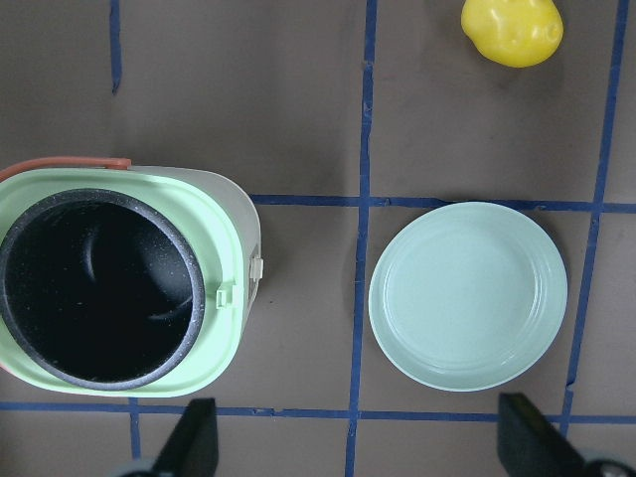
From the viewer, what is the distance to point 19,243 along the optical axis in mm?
310

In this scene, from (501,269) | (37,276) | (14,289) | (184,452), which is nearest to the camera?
(184,452)

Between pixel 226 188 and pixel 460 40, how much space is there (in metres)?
0.27

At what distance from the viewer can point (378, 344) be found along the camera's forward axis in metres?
0.51

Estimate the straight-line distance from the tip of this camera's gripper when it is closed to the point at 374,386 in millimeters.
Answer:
375

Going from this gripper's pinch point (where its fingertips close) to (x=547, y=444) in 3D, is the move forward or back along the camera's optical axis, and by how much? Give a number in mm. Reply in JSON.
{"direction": "back", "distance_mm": 44}

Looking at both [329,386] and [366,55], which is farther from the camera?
[329,386]

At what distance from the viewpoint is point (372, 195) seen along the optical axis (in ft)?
1.55

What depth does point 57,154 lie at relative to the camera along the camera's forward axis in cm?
46.5

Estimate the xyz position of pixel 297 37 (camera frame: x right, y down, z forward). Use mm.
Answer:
(-22, -194, 444)

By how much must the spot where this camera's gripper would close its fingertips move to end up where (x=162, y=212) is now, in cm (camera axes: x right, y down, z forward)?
(-11.1, -7.4, 13.2)

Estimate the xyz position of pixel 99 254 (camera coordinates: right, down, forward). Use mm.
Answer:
(-200, 15, 421)

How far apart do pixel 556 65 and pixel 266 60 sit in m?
0.28

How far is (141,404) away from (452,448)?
35.8 cm

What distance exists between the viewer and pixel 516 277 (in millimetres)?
483

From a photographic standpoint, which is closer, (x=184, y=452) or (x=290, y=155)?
(x=184, y=452)

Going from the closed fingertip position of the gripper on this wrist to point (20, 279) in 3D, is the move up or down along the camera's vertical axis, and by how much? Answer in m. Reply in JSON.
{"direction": "up", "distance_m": 0.029}

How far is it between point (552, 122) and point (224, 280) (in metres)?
0.36

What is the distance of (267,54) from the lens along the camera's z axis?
0.45m

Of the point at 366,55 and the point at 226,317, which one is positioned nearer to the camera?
the point at 226,317

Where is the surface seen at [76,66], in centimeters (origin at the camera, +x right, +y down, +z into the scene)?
(-23.8, -16.8, 44.9)

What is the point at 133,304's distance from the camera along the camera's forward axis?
43.6cm

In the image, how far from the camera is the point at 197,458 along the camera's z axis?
0.12 metres

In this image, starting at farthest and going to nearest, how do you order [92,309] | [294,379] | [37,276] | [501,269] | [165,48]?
[294,379], [501,269], [165,48], [92,309], [37,276]

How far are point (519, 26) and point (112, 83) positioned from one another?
38.0cm

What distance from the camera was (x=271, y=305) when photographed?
1.631 ft

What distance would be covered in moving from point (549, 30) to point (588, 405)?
0.40 m
